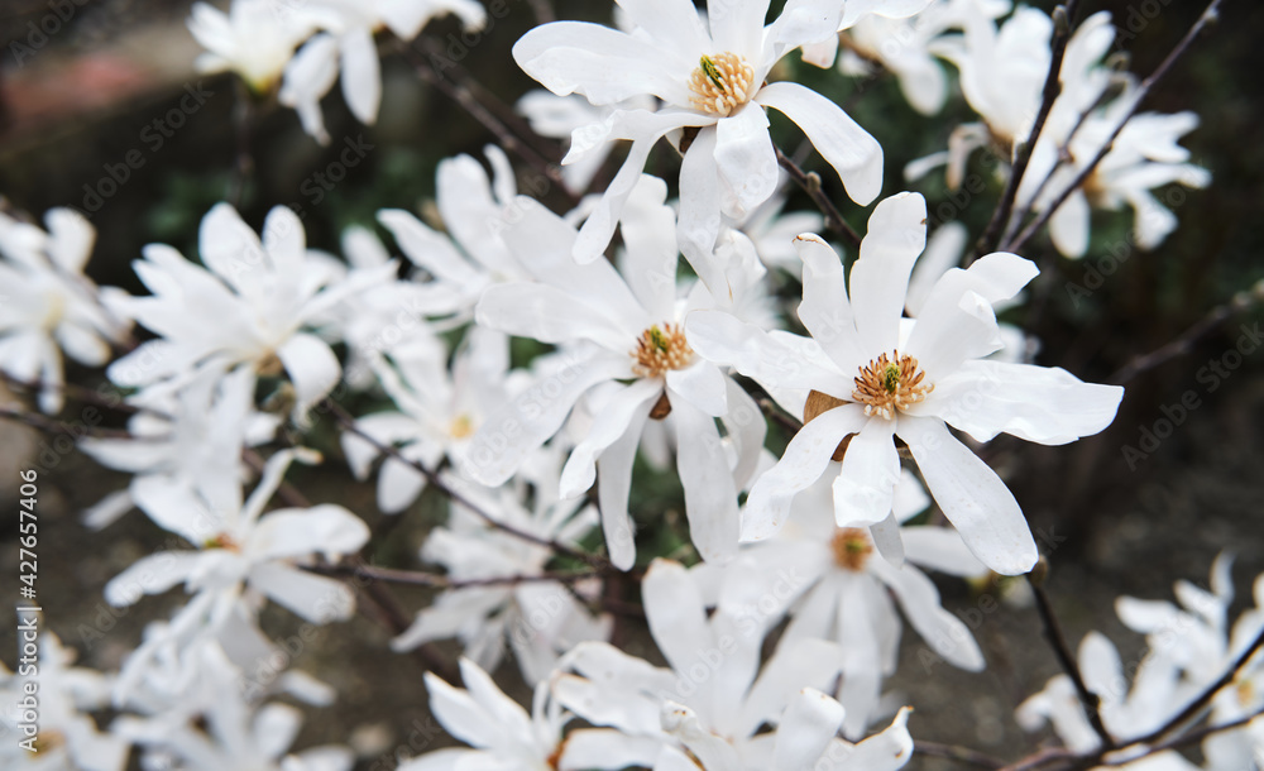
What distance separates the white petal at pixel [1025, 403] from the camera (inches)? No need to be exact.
Somewhere near 10in.
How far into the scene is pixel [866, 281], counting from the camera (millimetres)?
Pixel [866, 281] sits about 262mm away.
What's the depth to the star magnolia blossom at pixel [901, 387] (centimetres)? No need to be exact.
Depth: 26cm.
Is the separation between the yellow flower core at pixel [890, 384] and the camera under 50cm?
yep
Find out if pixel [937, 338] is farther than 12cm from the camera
yep
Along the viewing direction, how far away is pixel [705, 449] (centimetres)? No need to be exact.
Close to 28cm.
